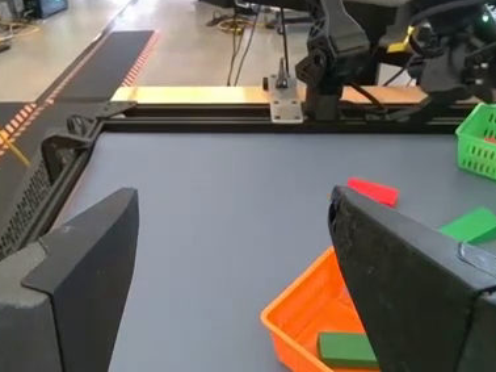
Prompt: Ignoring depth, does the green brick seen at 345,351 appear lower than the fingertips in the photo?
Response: yes

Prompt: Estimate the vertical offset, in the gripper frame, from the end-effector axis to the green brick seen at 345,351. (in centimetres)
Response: down: 23.4cm

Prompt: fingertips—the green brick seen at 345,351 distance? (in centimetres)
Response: 31.6cm

